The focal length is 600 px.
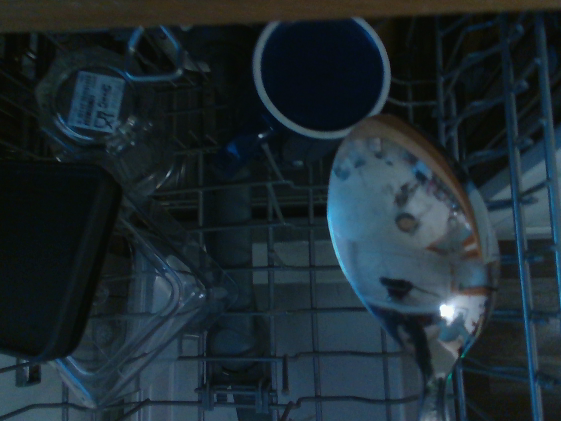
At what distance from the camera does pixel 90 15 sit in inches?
7.73

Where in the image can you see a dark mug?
(321,77)

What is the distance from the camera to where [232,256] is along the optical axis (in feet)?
1.45

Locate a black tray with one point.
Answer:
(32, 255)

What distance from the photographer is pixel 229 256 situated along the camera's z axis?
44.3cm

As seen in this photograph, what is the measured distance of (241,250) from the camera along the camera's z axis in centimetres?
44.4
